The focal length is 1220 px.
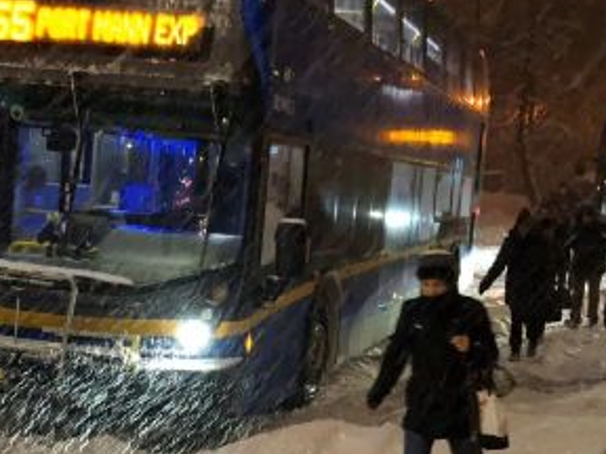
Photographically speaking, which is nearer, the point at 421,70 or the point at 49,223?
the point at 49,223

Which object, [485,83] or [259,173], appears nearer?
[259,173]

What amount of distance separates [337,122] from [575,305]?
20.6ft

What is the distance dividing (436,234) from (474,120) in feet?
11.3

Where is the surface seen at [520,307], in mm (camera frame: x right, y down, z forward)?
(2426, 902, 13494)

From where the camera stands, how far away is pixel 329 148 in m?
10.9

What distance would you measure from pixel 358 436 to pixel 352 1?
427 centimetres

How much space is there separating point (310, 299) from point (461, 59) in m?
8.21

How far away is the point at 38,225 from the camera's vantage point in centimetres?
936

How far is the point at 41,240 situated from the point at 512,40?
124ft

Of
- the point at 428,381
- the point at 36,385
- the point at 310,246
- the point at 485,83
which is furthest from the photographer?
the point at 485,83

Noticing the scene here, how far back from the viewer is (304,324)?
1059 cm

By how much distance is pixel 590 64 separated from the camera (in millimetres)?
60154

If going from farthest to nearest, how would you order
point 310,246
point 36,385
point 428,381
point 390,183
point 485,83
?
point 485,83 → point 390,183 → point 310,246 → point 36,385 → point 428,381

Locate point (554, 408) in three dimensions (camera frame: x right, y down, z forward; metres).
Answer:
(2.31, 1.67, 11.08)

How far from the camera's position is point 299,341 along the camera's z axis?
10504mm

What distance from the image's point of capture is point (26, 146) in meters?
9.28

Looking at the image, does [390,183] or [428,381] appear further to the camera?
[390,183]

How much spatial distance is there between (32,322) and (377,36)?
5.24 meters

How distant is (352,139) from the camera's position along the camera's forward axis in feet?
38.1

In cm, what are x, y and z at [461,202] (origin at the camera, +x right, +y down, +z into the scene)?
(243, -37, 1861)

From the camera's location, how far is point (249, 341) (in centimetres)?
908

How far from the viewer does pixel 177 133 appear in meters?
9.00
